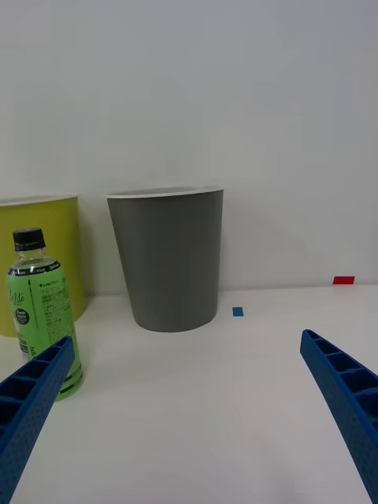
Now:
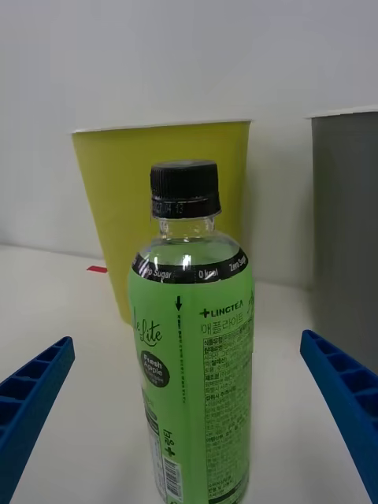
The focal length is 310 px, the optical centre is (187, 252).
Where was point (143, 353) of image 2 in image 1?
[16, 310]
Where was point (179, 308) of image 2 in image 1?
[29, 284]
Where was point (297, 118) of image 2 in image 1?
[110, 191]
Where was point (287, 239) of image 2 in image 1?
[117, 264]
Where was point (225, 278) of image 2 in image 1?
[48, 271]
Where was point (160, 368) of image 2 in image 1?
[24, 314]
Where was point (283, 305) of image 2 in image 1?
[118, 306]
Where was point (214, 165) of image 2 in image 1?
[40, 229]
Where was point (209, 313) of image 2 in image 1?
[42, 285]
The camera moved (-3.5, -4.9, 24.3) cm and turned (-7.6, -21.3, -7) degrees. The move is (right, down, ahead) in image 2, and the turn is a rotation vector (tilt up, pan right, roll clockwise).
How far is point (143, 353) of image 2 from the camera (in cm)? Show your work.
Same point in image 1: (16, 310)
Lens distortion: small
With the camera's turn undone = (16, 310) rotated by (7.6, 21.3, 7) degrees = (144, 252)
Shift in y = 252 - 353 = -101 px
Pixels from centre = 252 - 252 = 0 px
Depth = (focal length * move down - pixels from centre * move ahead) / shift = (310 * (-4.9) - 0 * 24.3) / (-101) = (-1519 - 0) / (-101) = -1519 / (-101) = 15.0 cm
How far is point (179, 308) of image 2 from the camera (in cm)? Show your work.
Same point in image 1: (29, 284)
Lens distortion: small
With the camera's turn undone = (29, 284) rotated by (7.6, 21.3, 7) degrees = (156, 230)
Shift in y = 230 - 308 = -78 px
Pixels from centre = 230 - 252 = -22 px
Depth = (focal length * move down - pixels from centre * move ahead) / shift = (310 * (-4.9) - (-22) * 24.3) / (-78) = (-1519 - (-534.6)) / (-78) = -984.4 / (-78) = 12.6 cm
